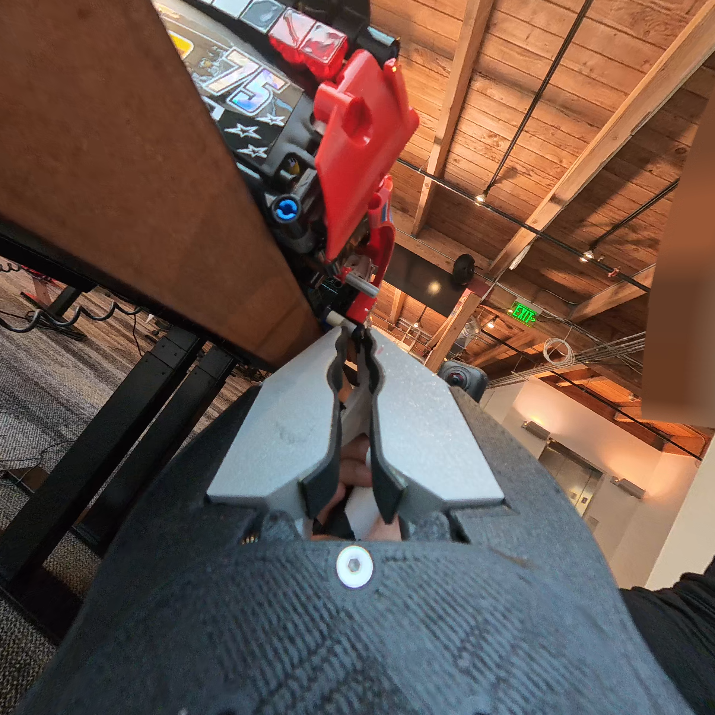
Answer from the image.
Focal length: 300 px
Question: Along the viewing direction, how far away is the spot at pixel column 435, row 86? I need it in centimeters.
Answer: 276.0 centimeters

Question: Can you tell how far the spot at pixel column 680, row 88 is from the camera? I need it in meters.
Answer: 1.905 meters

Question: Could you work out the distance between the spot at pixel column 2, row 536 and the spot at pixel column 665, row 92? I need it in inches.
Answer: 134.1 inches

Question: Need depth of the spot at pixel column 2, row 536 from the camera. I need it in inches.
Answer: 22.8 inches

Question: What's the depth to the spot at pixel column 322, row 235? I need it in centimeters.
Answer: 7.5 centimeters

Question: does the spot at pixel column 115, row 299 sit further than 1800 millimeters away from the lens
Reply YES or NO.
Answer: YES

